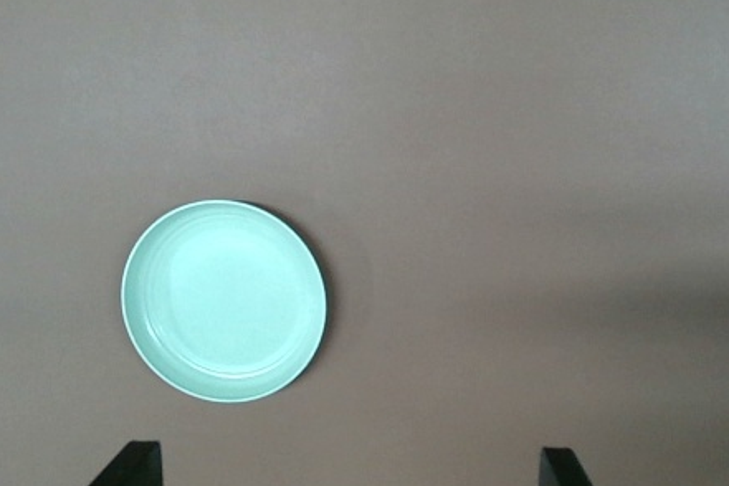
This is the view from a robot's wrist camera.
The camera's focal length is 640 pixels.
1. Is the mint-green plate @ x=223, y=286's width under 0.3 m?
yes
